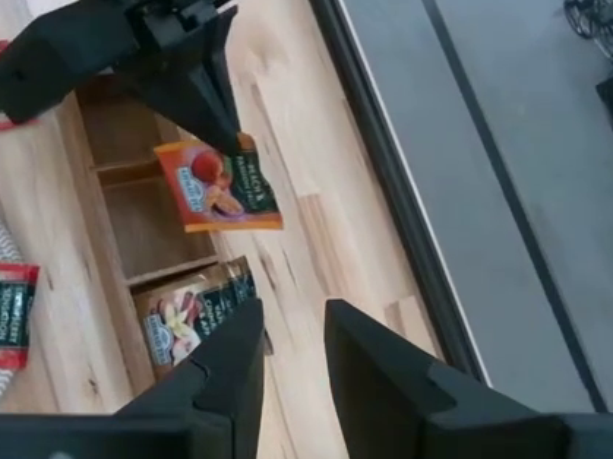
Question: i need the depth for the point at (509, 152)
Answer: ~78.6 inches.

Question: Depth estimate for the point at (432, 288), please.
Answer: ~18.2 inches.

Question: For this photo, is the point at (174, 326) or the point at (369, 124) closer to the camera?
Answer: The point at (174, 326).

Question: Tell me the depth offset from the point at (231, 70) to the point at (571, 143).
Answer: ~70.3 inches.

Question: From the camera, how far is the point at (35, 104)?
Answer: ~7.2 inches.

